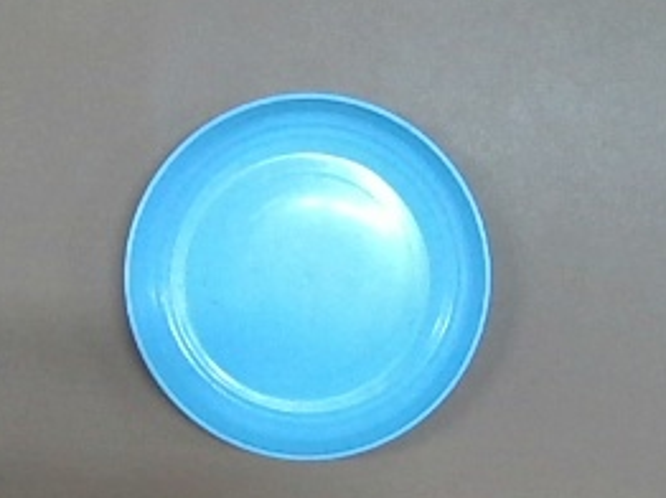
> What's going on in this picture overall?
A single blue dish with a raised rim rests on a plain grey-brown surface, viewed from above. Light reflects off its glossy middle, brightest toward the upper right. Nothing else is in view.
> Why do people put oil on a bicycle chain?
Oil cuts friction and helps prevent rust, so the chain runs smoothly and wears more slowly.
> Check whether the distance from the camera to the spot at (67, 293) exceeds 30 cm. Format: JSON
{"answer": true}
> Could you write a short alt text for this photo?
A round, shiny blue plate on a plain grey-brown surface, seen from above.
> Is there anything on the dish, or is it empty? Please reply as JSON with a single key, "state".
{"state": "empty"}
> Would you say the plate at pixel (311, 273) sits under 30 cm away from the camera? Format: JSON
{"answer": false}
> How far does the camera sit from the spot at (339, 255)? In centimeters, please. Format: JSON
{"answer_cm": 55.1}
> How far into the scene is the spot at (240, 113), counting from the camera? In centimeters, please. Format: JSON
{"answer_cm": 53.6}
